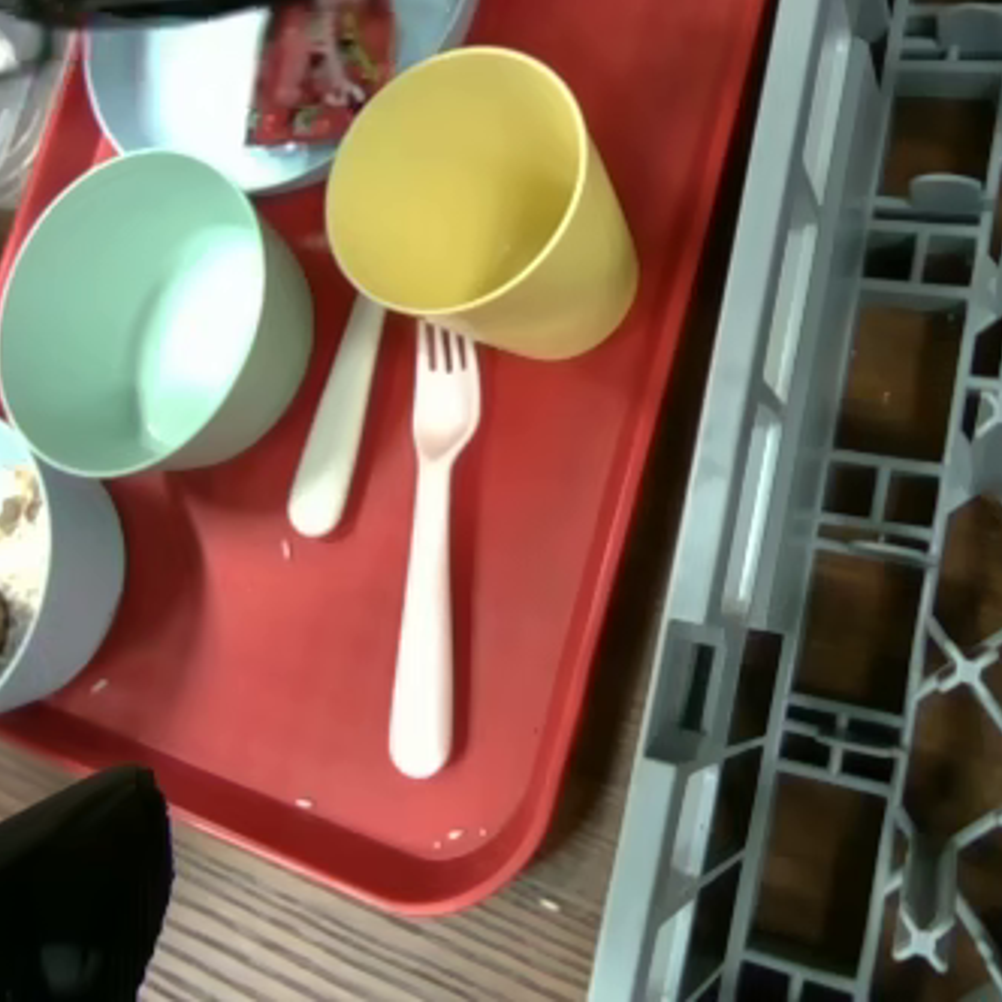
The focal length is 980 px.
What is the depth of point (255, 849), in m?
0.319
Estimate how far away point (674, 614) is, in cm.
20.6
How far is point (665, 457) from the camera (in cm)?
31.6
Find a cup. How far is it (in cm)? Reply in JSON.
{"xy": [478, 233], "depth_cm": 31.6}
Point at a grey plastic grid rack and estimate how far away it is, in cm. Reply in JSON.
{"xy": [813, 230], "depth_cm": 24.7}
